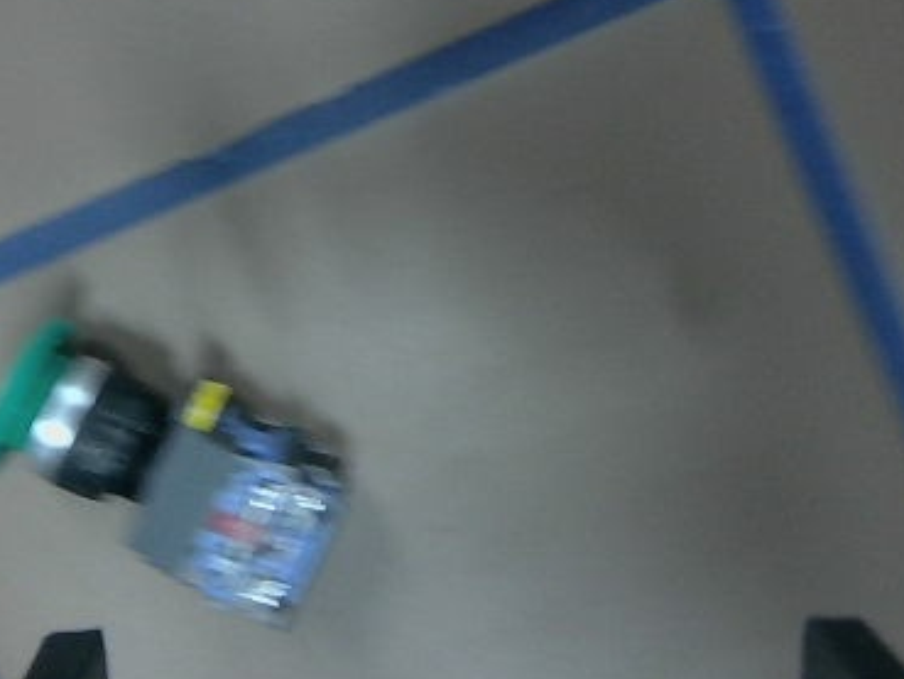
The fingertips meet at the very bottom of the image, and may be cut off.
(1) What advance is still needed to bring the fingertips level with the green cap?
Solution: 8.9 cm
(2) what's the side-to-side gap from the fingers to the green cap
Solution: left by 8.1 cm
